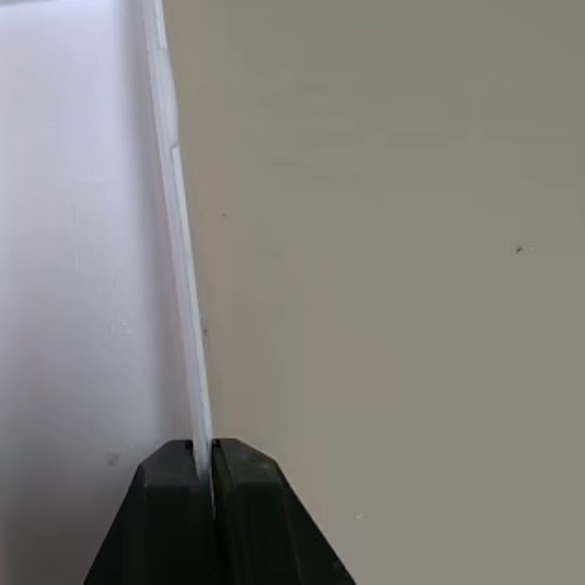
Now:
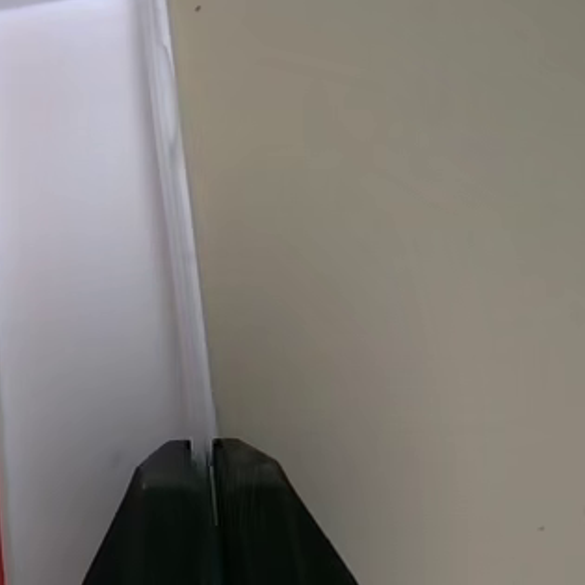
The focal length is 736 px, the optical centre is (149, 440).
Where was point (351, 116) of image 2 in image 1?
out of view
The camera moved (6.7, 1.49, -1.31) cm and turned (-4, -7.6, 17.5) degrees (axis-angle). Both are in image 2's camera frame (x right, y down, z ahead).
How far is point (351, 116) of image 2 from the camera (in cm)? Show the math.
Match in image 1: out of view, so can't triangulate
Depth by eye ≈ 12.7 cm
